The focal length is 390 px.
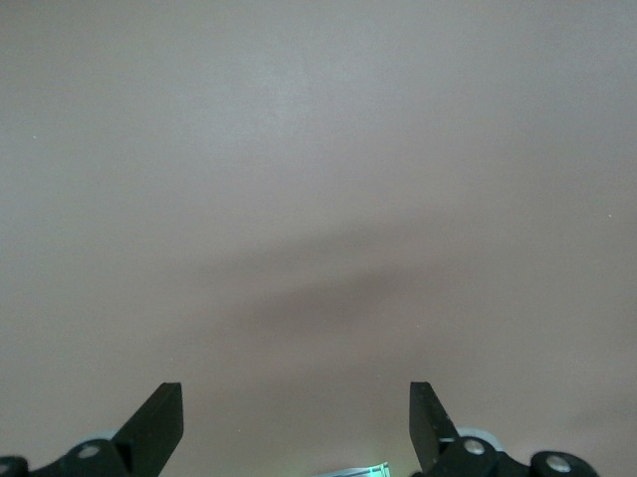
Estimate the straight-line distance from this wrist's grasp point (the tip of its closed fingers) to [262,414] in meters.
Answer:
0.528

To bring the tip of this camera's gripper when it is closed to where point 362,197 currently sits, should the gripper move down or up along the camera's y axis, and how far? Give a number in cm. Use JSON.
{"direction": "up", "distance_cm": 12.9}

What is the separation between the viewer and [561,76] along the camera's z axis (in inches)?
21.22

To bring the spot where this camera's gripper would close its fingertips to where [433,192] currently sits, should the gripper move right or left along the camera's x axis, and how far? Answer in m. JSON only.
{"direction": "right", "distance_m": 0.175}

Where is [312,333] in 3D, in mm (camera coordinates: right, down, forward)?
(-15, 143, 607)

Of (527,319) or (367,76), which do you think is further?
(527,319)

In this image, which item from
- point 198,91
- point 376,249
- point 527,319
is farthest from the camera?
point 527,319

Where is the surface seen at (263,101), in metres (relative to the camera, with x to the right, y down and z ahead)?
(-0.080, -0.193, 0.526)

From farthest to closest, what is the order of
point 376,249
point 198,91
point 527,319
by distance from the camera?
point 527,319 > point 376,249 > point 198,91

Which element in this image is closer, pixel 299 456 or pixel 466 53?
pixel 466 53

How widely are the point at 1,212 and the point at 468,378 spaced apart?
2.473 feet

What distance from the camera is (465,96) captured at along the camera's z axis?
1.767 feet

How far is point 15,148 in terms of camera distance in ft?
1.716

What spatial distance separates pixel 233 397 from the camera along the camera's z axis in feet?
2.051

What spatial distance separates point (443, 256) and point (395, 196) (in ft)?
0.399

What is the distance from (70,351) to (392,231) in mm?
530

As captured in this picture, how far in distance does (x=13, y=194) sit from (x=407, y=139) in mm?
560

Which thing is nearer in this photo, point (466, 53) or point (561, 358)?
point (466, 53)

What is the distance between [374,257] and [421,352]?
180 mm

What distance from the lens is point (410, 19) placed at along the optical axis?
0.512m

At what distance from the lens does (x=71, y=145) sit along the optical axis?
52.6 centimetres

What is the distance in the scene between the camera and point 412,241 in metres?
0.582

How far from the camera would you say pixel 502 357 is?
634 millimetres

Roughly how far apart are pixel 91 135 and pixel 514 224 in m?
0.623

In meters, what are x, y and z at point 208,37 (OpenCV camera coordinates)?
(-0.149, -0.271, 0.505)

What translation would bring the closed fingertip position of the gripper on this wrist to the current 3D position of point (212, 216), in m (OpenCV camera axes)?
(-0.147, -0.101, 0.393)

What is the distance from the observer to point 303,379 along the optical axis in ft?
2.048
